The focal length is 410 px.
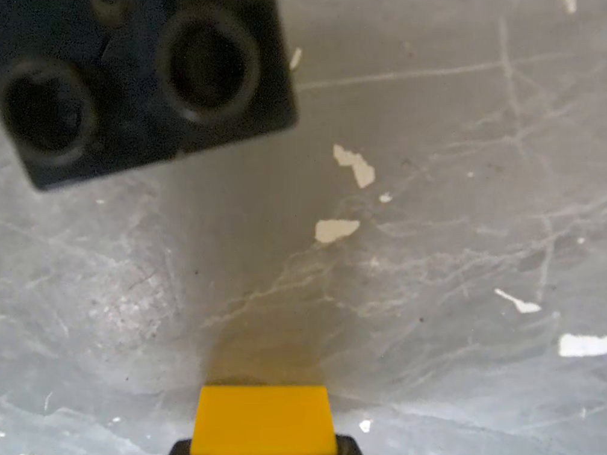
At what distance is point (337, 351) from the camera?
10.2cm

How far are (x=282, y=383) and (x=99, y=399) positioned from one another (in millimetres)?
48

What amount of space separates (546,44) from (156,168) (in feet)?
0.259

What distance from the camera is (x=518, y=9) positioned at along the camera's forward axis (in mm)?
80

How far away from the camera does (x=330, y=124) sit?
8.3 cm

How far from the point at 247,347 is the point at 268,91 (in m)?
0.056

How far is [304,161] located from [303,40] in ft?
0.071

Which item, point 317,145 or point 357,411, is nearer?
point 317,145

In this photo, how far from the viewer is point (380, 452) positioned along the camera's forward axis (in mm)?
115

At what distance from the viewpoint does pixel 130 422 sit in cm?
10.3

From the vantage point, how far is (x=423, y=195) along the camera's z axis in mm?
91

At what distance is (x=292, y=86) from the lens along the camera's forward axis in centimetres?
8.0

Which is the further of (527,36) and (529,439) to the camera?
(529,439)

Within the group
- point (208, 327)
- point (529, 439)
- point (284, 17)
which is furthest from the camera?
point (529, 439)

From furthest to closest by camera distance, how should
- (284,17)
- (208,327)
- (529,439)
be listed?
(529,439)
(208,327)
(284,17)

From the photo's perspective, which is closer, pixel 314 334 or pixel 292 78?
pixel 292 78

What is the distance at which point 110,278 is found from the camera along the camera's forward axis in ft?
0.291

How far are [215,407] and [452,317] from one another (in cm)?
6.0

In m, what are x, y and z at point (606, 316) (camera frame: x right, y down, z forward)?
(0.072, 0.020, 0.107)

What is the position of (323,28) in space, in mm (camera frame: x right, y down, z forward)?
(3, -35, 77)

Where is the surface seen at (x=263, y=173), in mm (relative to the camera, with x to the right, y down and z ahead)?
(-9, -11, 85)

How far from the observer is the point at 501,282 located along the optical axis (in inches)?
3.96
